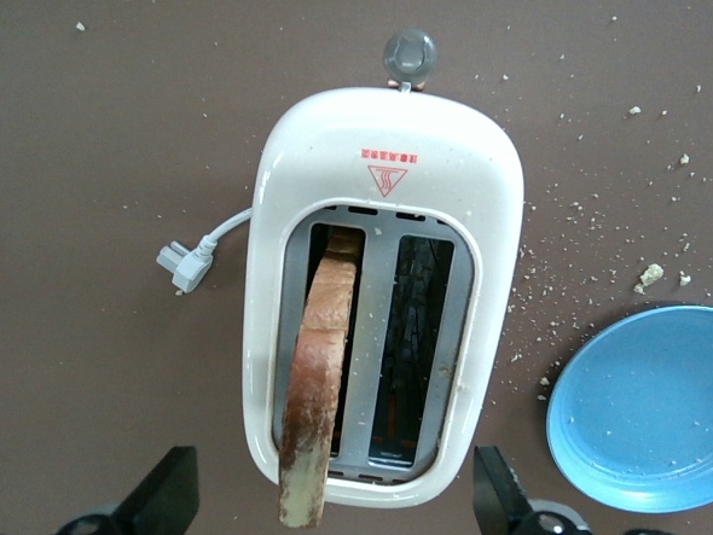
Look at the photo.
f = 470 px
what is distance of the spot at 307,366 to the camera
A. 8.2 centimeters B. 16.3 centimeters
B.

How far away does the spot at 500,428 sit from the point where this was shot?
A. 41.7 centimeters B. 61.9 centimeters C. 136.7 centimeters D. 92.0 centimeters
A.

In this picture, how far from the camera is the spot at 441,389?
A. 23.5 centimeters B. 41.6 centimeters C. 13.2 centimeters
A.

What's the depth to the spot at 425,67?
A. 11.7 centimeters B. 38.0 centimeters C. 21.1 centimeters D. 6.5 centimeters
C.

